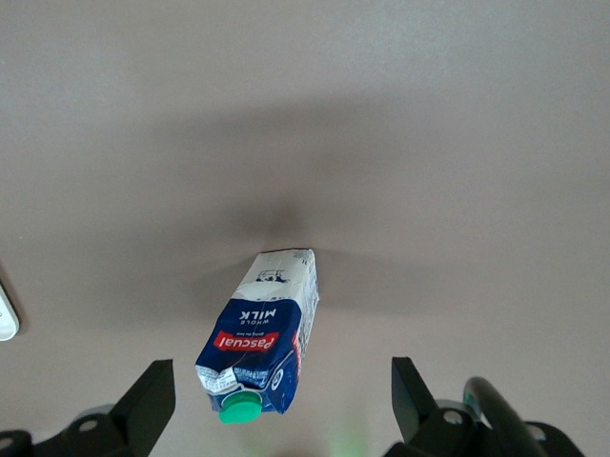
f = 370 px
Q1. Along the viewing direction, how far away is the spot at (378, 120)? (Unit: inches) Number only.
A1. 15.6

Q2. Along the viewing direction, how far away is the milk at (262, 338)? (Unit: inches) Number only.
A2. 12.7

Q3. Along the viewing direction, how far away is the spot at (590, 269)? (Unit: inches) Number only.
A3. 17.2

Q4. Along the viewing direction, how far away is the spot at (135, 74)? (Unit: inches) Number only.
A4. 15.9

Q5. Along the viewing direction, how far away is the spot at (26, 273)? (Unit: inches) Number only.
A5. 20.8

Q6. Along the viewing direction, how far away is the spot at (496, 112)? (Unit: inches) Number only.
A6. 15.0

